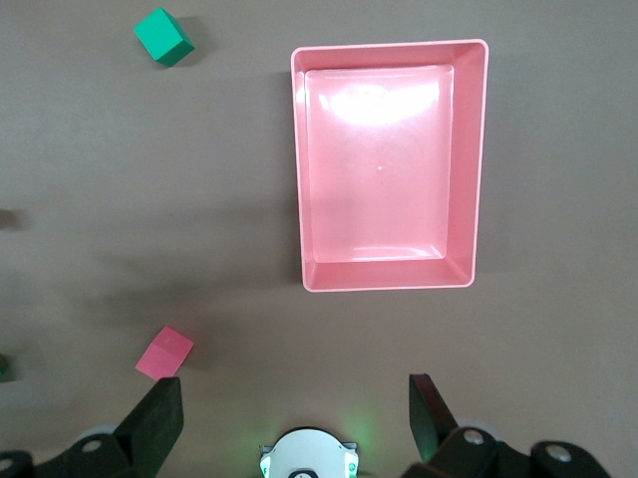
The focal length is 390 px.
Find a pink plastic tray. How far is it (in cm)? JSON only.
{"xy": [389, 115], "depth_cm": 57.9}
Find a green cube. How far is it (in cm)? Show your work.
Location: (160, 32)
Edges: (147, 50), (179, 26)
Apparent size = √((179 − 147)² + (50 − 26)²) = 40 px
Real size ≈ 5.4 cm
Distance from the camera = focal length × real size ÷ apparent size = 390 × 5.4 ÷ 40 = 52.6 cm
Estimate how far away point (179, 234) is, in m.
0.636
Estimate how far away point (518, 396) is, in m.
0.708
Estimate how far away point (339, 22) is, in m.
0.547
